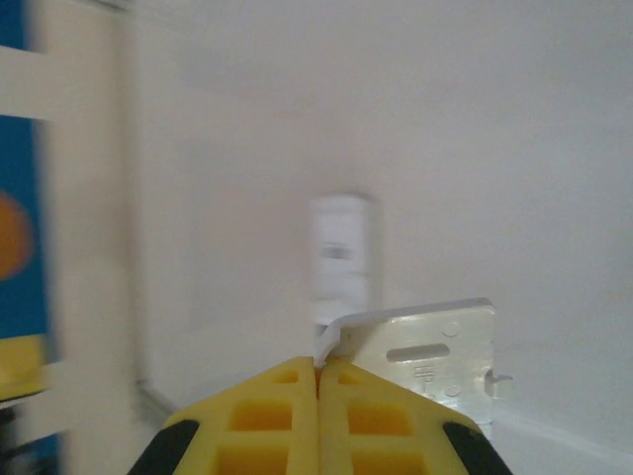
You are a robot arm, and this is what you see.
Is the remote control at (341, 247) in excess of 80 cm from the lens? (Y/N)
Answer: N
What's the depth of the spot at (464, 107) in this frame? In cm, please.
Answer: 25.8 cm
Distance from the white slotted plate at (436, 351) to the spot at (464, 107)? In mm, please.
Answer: 208 mm
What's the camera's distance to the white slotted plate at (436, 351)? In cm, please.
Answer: 10.0 cm
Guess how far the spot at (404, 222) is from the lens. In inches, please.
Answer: 11.7 in
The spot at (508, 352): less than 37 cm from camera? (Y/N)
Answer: Y
